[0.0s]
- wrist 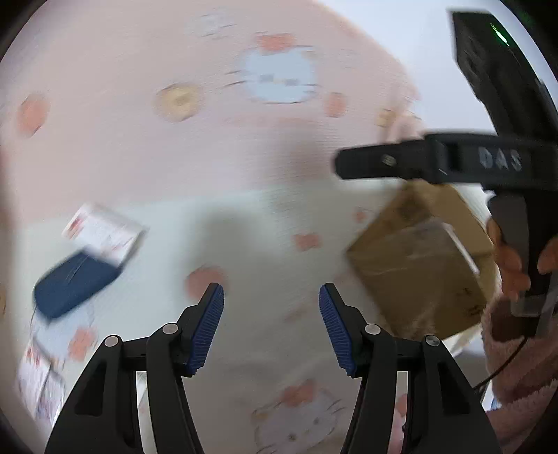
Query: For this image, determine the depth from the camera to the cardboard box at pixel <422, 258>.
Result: About 26.1cm.
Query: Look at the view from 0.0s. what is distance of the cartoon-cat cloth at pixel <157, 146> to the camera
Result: About 30.2cm from the camera.
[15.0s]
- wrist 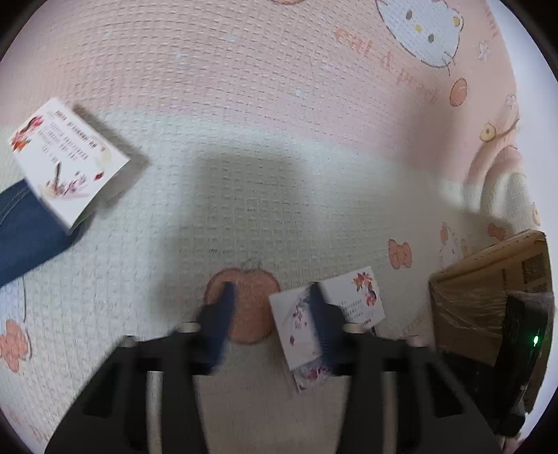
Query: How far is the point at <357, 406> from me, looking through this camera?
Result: About 4.3cm.
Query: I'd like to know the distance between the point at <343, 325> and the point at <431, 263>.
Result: roughly 26.1cm
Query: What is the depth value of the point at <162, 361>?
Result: I'd estimate 5.8cm.
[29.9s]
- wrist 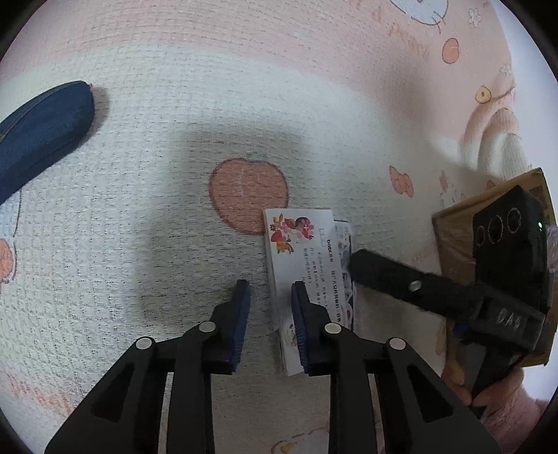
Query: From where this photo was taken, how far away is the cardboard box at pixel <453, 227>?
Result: Approximately 21.2cm.
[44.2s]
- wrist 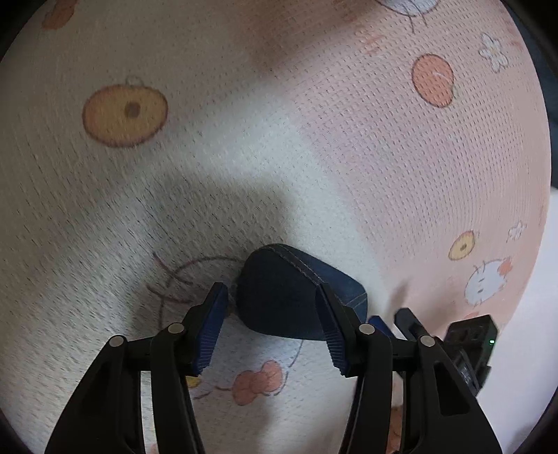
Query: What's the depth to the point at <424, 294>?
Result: It's about 29.1cm away.
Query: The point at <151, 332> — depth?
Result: 10.1cm from the camera.
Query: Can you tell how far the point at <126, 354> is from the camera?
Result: Close to 5.9cm.
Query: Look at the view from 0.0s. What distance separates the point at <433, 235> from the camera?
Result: I'd estimate 24.0cm.
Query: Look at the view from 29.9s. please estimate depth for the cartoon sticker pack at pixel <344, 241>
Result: It's roughly 15.9cm from the lens.
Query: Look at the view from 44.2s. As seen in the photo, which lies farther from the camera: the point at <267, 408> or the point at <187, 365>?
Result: The point at <267, 408> sits farther back.
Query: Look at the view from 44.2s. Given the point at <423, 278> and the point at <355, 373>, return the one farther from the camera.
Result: Farther: the point at <423, 278>
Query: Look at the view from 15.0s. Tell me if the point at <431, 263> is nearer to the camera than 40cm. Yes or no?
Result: Yes.
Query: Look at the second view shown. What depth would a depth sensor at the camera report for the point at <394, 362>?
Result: That's 6.3cm.
